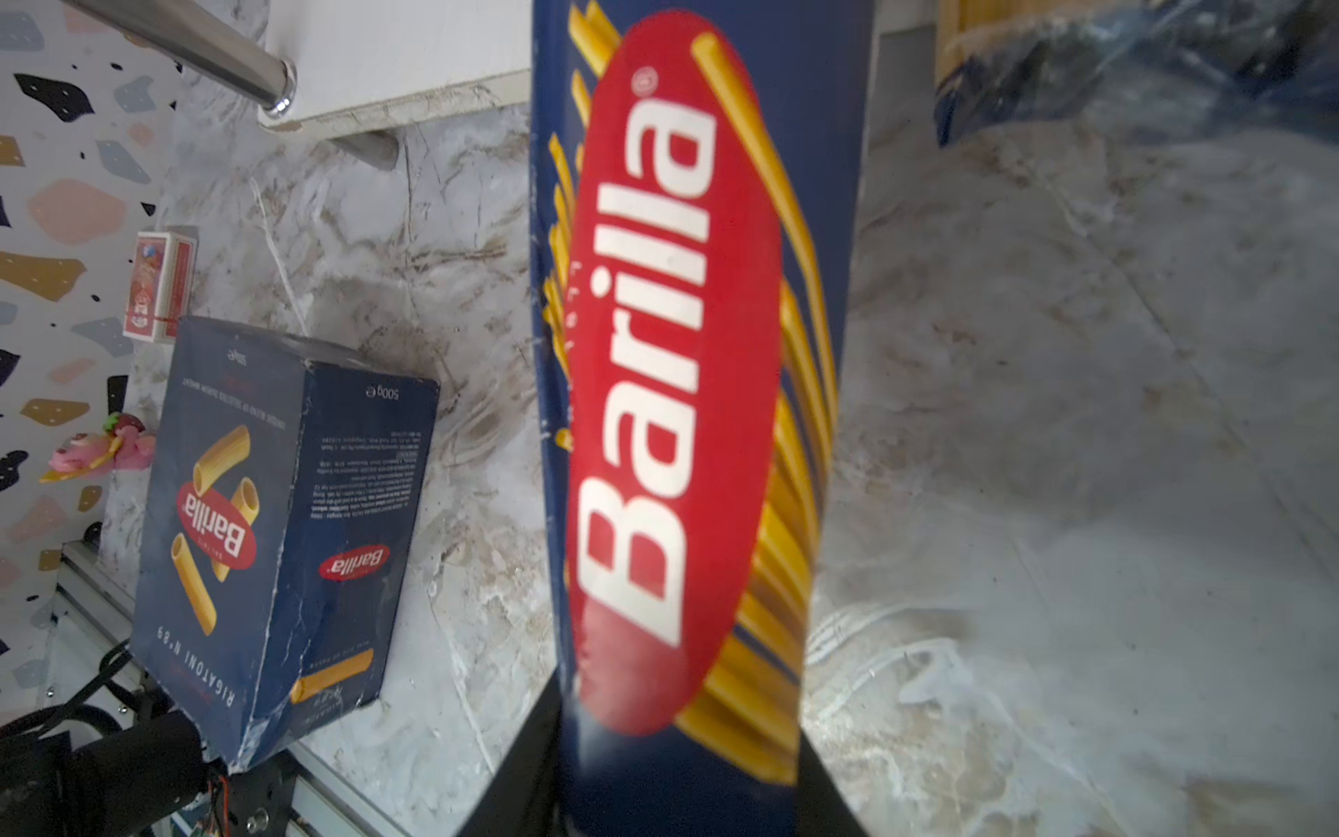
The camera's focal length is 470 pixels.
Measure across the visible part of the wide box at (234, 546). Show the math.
Real size ≈ 15.9 cm
Edges: (143, 529), (402, 580)
Size in the image = √((402 − 143)² + (580 − 529)²) = 264 px
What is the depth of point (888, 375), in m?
0.192
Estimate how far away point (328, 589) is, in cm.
24.3
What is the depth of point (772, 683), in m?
0.058
